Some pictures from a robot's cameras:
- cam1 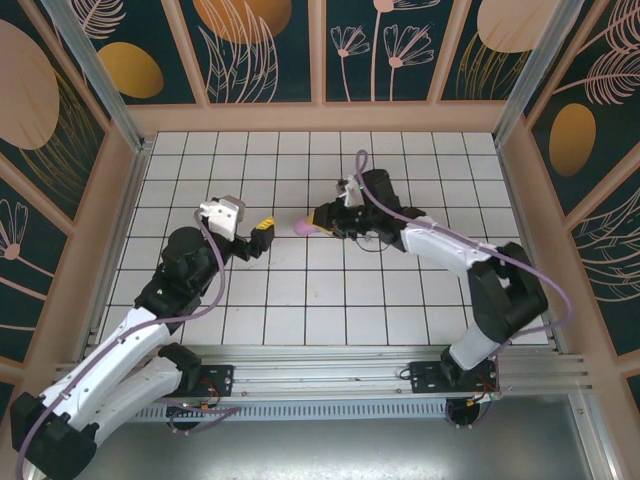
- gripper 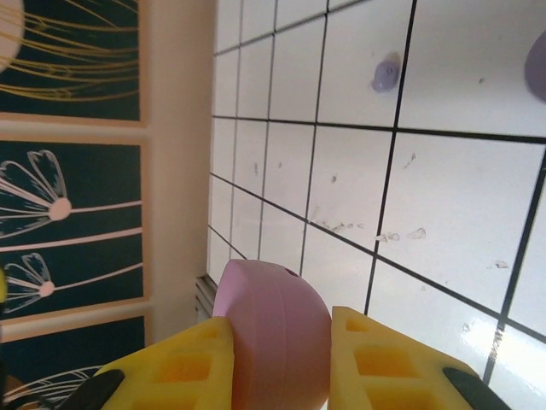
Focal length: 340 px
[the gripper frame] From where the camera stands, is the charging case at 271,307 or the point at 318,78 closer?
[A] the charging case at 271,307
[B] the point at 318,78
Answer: A
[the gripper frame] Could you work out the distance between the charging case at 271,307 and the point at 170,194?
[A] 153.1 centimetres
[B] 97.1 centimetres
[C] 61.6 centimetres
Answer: C
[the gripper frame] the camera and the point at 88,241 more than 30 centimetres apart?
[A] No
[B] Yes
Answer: B
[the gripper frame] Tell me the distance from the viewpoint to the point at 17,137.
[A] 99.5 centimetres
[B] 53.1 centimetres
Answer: B
